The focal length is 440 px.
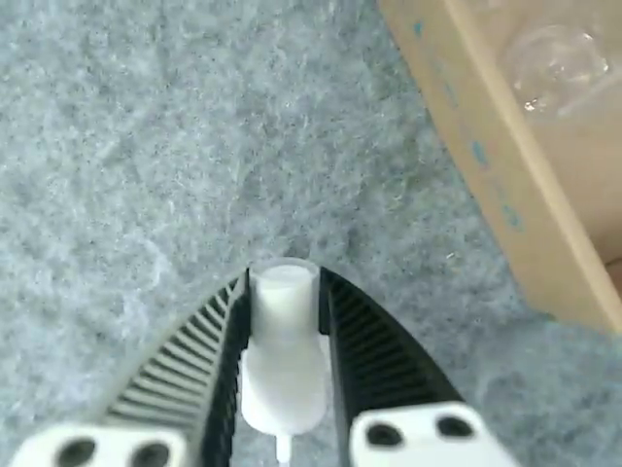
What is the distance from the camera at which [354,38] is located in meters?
0.161

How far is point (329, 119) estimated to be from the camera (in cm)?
16.2

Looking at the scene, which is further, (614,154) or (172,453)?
(614,154)

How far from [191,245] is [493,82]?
0.115 m

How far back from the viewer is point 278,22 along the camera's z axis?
6.43 inches

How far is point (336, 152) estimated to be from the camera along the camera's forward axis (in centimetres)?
16.2

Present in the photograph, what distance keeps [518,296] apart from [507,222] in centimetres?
3.3

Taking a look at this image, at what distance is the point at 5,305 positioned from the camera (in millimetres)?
173

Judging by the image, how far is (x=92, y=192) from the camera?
16.9cm

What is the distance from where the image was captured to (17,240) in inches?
6.77

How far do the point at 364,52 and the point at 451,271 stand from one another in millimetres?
86

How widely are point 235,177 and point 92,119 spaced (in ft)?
0.197

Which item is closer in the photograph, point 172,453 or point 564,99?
point 172,453

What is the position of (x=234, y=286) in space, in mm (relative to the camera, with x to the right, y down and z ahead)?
(-22, 14, 125)

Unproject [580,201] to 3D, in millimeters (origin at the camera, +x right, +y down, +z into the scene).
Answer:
(96, -13, 156)

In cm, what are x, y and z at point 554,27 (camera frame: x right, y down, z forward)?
(8.6, -7.4, 15.5)

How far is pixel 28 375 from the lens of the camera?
0.172 metres

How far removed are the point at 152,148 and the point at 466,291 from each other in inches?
5.08

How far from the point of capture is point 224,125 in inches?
6.50

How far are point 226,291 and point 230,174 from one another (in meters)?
0.059
